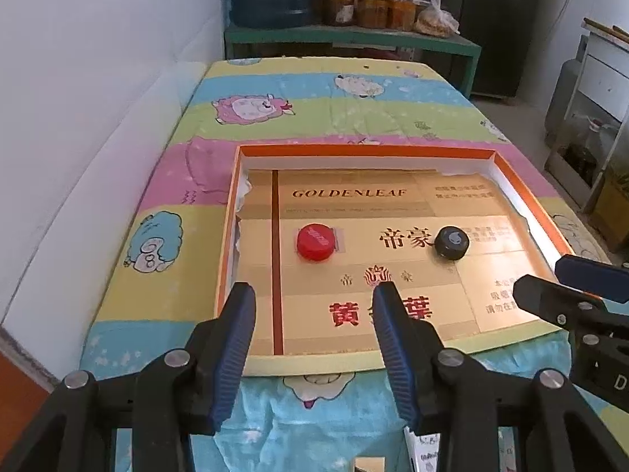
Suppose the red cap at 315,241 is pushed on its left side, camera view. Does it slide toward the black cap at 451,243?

yes

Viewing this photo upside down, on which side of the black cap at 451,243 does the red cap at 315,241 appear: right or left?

right

